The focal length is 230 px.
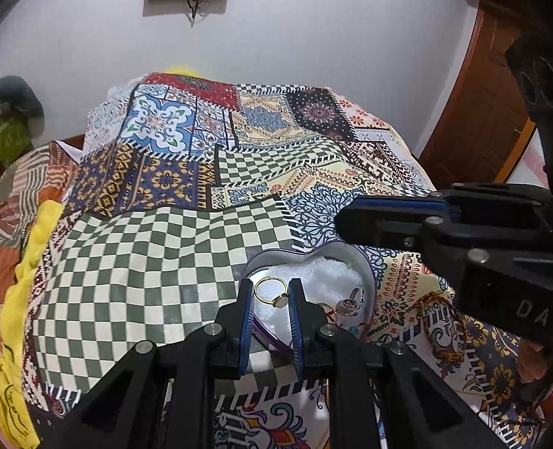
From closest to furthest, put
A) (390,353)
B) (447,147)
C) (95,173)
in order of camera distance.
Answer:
(390,353) → (95,173) → (447,147)

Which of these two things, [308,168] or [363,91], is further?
[363,91]

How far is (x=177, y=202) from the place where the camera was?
23.7 cm

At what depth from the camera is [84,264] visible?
14.1cm

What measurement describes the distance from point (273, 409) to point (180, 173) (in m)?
0.30

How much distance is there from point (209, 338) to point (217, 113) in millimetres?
453

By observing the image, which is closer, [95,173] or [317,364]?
[317,364]

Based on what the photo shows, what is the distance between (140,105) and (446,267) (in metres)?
0.42

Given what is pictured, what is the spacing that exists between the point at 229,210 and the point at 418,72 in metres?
1.89

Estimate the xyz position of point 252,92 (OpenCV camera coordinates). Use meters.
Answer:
(-0.068, -0.386, 0.586)

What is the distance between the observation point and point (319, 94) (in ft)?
1.94

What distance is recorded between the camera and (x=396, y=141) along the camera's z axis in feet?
1.78

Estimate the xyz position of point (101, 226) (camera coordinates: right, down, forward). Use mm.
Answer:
(-187, 1, 191)

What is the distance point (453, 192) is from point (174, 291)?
197 millimetres

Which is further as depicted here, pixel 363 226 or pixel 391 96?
pixel 391 96

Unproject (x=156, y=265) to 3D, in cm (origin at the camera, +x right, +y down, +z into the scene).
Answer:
(-9.8, 3.4, 16.7)

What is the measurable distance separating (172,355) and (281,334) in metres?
0.09

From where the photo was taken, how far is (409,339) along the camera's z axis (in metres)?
0.13

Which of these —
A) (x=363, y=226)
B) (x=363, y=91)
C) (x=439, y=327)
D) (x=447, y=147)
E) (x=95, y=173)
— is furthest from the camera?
(x=447, y=147)

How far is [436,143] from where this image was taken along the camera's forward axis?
1590 mm

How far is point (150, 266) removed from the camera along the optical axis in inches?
6.47

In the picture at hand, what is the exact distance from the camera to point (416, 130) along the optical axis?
1.68 meters

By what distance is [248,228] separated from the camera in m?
0.21
